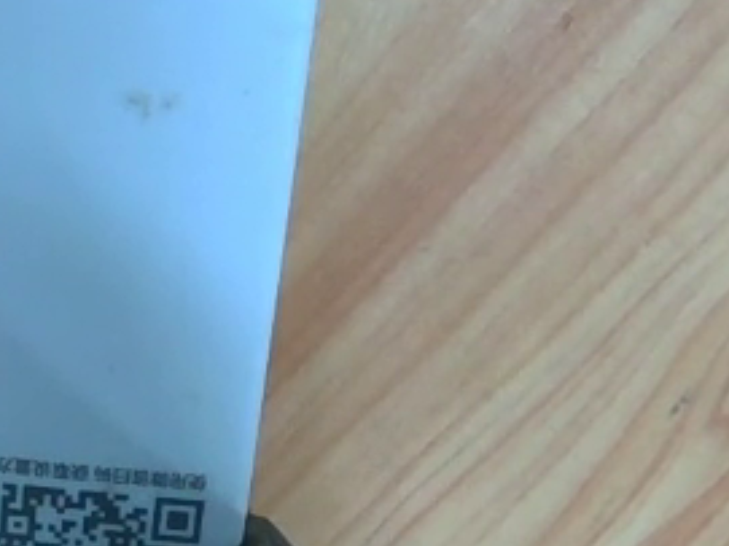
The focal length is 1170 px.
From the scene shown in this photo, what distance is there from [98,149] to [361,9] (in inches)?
1.56

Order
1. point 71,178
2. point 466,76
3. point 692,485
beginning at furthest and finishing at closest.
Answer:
point 692,485 > point 466,76 > point 71,178

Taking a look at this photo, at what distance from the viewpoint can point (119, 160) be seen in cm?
11.0

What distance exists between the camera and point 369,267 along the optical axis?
0.144 meters

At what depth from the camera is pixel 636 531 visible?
16.1cm

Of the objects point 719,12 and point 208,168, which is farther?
point 719,12

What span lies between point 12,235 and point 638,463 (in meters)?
0.088

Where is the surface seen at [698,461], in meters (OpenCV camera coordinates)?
(0.042, 0.025, 0.160)

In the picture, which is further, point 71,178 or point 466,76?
point 466,76

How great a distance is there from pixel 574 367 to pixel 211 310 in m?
0.055

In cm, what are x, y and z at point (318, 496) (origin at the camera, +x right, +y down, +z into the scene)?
(-0.6, 2.9, 15.1)

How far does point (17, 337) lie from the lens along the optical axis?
0.113 m

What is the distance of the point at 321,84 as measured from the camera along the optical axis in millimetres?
137

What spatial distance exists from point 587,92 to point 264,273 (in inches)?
1.90

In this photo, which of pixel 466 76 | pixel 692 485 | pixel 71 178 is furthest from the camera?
pixel 692 485

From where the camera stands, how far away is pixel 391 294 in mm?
145

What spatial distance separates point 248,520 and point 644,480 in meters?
0.054

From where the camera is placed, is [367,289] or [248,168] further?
[367,289]

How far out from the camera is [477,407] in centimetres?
15.2

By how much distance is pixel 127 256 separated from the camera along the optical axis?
0.113 metres

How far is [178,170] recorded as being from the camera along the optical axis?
11.2cm

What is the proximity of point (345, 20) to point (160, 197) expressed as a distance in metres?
0.036

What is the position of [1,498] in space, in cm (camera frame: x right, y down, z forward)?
(-3.8, 2.4, 11.7)
